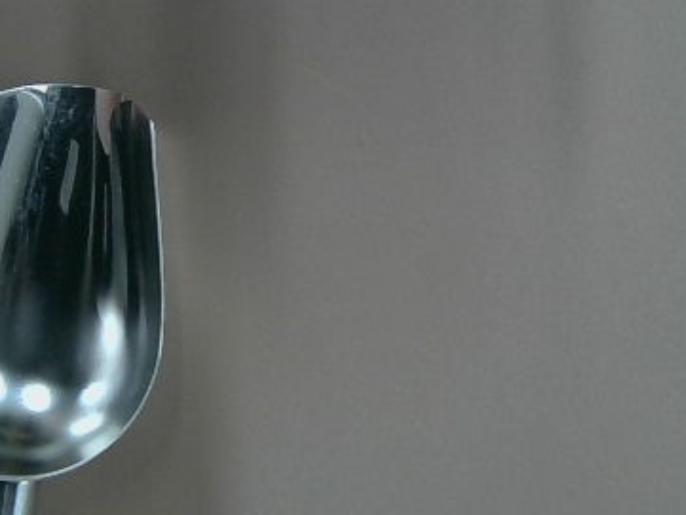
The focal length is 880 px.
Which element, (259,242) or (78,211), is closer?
(78,211)

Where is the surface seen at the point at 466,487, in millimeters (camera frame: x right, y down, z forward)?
(50, 93, 362)

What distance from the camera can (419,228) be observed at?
0.354 metres

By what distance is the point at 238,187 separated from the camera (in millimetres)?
353

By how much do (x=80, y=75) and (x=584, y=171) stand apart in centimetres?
20.6

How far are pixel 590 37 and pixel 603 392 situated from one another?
0.142 meters

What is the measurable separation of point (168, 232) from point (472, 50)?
0.143 meters

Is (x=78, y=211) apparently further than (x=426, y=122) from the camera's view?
No

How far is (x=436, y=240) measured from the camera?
1.164ft

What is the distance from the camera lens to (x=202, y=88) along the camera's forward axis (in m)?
0.349

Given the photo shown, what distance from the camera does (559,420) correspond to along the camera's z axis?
36.0 centimetres

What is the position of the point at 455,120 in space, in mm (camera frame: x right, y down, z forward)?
(45, -55, 352)

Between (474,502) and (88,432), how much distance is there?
0.511ft

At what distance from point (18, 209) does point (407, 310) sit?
15.6 cm

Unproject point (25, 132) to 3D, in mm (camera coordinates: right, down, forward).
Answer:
(-121, -48, 330)

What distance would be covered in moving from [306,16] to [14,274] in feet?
0.496

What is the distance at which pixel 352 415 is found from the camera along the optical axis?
35.9 cm

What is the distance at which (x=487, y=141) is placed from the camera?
35.2 cm

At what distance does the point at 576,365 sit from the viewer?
14.14 inches

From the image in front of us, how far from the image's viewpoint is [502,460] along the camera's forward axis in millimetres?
361
